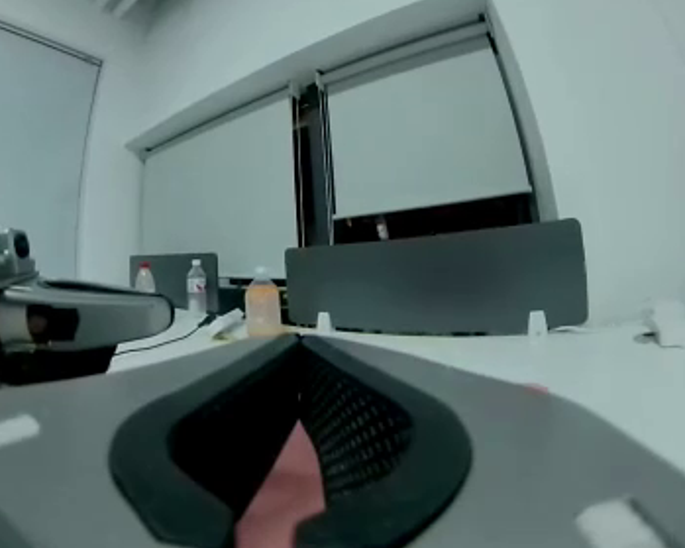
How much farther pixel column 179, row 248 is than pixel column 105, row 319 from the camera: 53.2 inches.
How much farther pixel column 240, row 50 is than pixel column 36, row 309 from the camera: 36.4 inches.
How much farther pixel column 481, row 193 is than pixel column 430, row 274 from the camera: 6.6 inches.
